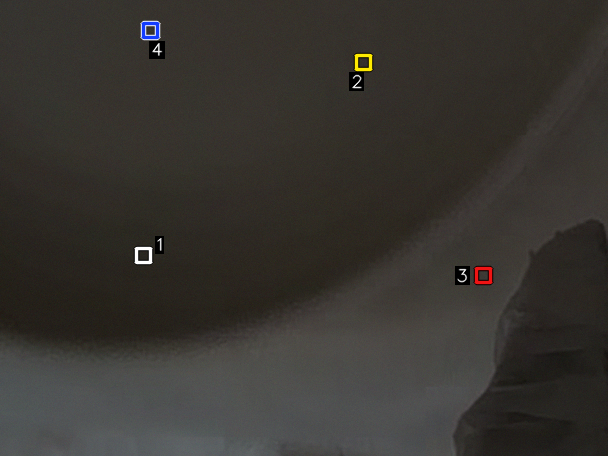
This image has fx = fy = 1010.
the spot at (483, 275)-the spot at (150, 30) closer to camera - The spot at (483, 275)
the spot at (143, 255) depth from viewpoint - 19.4 centimetres
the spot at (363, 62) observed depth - 18.2 centimetres
